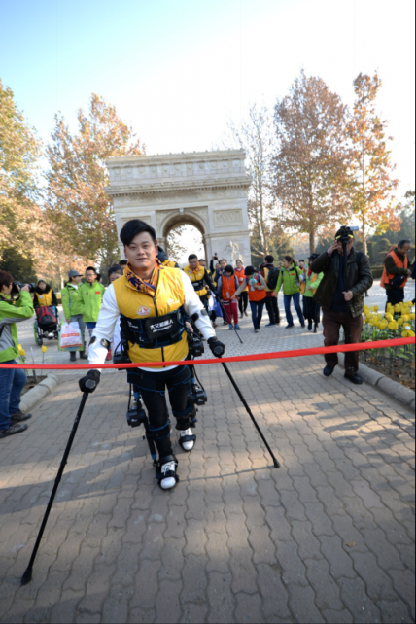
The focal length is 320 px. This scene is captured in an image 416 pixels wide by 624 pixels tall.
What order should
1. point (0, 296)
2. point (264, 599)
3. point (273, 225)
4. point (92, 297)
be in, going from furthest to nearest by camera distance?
point (273, 225) > point (92, 297) > point (0, 296) > point (264, 599)

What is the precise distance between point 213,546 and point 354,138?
24380 millimetres

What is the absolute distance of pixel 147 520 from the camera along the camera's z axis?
7.99 feet

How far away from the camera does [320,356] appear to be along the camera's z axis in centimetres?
588

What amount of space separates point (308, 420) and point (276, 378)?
3.18 m

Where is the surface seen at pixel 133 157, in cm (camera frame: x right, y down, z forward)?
(-493, -1021, 2153)

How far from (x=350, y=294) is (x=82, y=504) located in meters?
3.80

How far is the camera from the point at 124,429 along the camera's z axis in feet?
13.1

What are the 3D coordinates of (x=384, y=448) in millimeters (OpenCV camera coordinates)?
(634, 491, 1168)

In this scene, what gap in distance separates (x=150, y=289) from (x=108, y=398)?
127 inches

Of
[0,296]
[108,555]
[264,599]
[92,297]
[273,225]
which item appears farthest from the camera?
[273,225]

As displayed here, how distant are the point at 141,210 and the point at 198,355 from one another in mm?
20762

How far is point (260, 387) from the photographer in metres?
4.82

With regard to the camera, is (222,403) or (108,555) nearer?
(108,555)

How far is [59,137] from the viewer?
95.7 ft

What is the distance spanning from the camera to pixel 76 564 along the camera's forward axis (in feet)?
7.01

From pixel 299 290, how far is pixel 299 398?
6.01 meters

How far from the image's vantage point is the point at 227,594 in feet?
6.00

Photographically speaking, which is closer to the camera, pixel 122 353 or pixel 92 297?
pixel 122 353

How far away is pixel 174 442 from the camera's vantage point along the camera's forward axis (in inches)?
139

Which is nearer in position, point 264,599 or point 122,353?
point 264,599

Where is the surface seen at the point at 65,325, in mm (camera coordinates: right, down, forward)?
(-3193, 294, 7285)

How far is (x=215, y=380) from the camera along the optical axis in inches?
215
